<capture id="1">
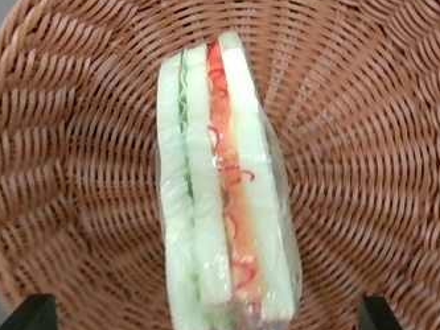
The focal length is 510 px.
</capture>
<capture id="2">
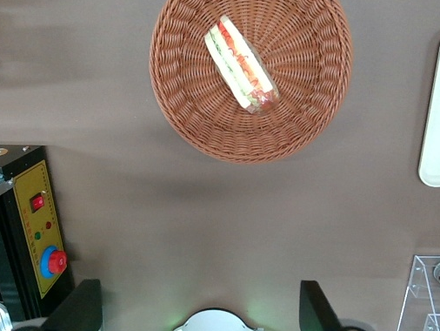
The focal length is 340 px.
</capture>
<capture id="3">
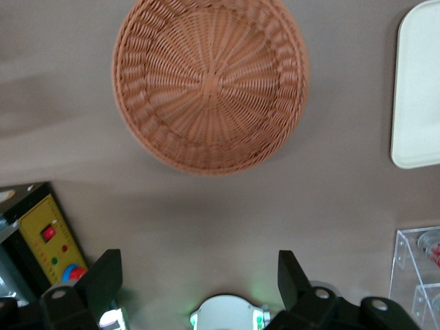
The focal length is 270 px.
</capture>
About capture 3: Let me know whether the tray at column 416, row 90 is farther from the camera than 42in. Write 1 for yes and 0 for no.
0
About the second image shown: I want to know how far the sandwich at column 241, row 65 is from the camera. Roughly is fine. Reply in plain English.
Close to 18in.
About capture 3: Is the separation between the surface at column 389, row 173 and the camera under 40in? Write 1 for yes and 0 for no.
1
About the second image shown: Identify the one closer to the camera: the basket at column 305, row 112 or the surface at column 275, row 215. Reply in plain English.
The basket at column 305, row 112 is nearer.
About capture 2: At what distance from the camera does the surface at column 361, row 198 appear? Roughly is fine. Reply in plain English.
Estimated at 24in.
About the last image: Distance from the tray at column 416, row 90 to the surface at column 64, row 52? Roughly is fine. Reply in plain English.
Estimated: 23in.
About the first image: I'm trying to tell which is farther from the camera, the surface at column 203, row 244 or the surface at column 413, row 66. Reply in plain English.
It's the surface at column 413, row 66.
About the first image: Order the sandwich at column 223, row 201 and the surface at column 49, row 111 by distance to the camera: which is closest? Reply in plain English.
The sandwich at column 223, row 201, I think.
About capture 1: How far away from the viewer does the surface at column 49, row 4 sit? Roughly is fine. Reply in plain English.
About 10in from the camera.
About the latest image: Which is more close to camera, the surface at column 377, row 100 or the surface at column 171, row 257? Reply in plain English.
Going with the surface at column 377, row 100.
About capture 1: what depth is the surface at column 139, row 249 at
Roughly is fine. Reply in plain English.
Depth: 13in.
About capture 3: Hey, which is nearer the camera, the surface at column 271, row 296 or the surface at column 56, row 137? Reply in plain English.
The surface at column 56, row 137 is closer.
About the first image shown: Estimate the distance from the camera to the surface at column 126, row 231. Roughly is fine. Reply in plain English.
13in.
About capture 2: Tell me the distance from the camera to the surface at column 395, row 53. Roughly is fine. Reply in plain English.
The camera is 21in from the surface at column 395, row 53.
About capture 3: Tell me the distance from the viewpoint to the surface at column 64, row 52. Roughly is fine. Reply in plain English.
Close to 17in.
